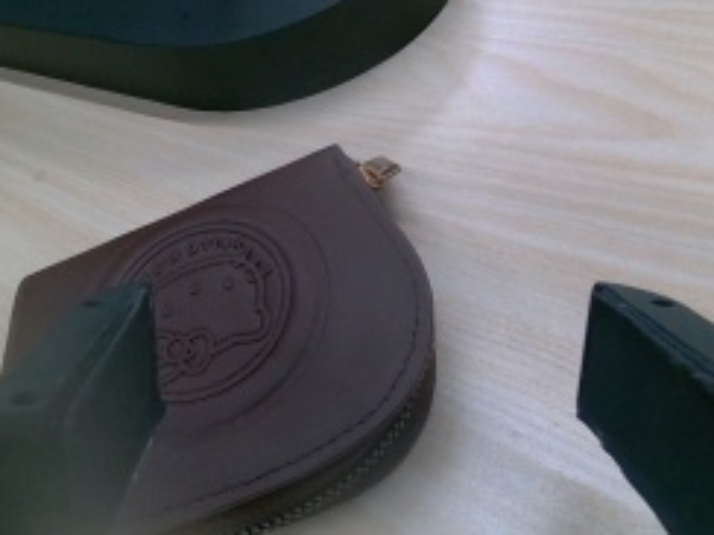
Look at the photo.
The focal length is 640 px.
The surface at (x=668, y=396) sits 80 millimeters from the camera.
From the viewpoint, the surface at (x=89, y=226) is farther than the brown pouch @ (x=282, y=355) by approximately 82 millimeters.
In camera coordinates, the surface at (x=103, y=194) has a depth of 228 millimeters.
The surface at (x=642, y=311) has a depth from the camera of 89 millimeters.
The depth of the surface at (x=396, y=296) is 140 millimeters.
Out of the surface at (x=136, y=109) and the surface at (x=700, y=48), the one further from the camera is the surface at (x=136, y=109).
